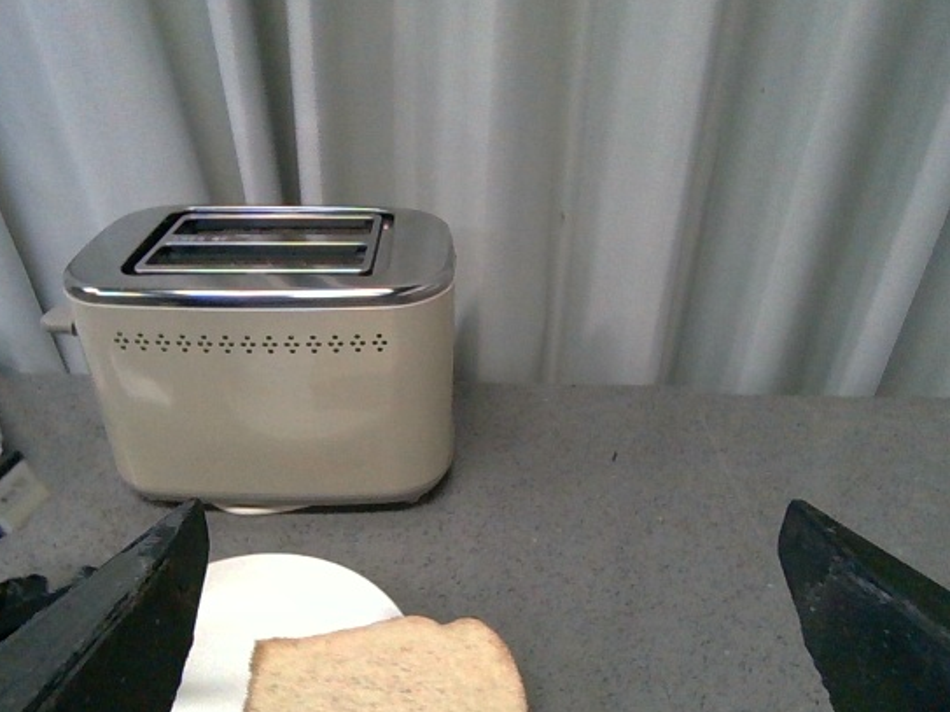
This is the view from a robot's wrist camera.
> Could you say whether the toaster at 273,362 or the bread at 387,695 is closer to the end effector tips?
bread
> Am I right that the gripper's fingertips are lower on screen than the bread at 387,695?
no
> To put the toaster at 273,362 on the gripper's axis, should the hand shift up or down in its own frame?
down
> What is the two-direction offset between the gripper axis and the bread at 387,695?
left: 1.0 inches; down: 10.1 inches
